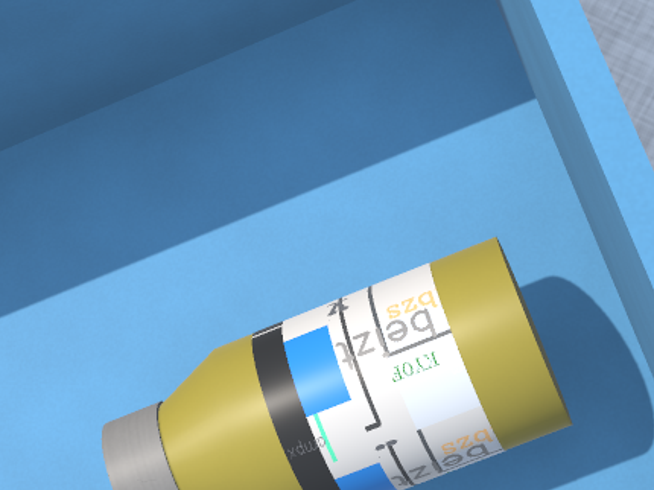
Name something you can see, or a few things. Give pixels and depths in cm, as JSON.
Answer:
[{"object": "bottle", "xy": [341, 405], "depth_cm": 36.8}]

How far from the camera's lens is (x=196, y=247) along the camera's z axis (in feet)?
1.413

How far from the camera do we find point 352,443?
1.210ft

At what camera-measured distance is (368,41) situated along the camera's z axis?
0.435 metres

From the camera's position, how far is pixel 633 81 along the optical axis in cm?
42.1

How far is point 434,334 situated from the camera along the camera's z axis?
36.7 cm

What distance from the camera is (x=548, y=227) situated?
412 millimetres
